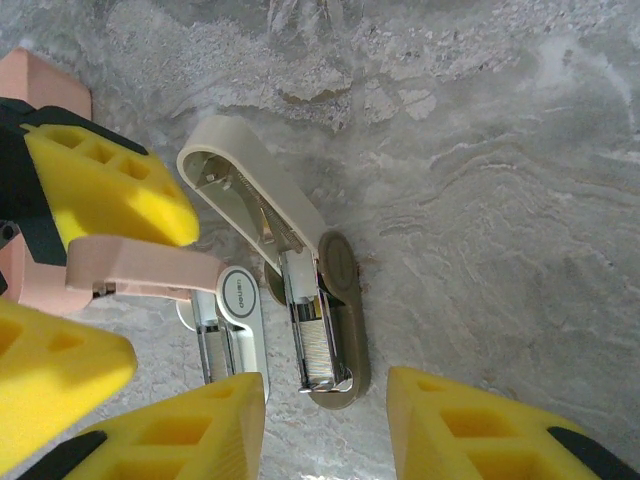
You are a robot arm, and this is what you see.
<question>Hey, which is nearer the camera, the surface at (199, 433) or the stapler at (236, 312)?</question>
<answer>surface at (199, 433)</answer>
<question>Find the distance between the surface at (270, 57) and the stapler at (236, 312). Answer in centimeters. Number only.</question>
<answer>12.7</answer>
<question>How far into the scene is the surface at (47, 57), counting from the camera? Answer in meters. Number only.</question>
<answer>0.331</answer>
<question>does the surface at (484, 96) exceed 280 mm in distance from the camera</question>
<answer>Nope</answer>
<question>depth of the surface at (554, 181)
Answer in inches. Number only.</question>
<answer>4.9</answer>
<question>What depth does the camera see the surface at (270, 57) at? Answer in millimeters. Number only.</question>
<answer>196</answer>
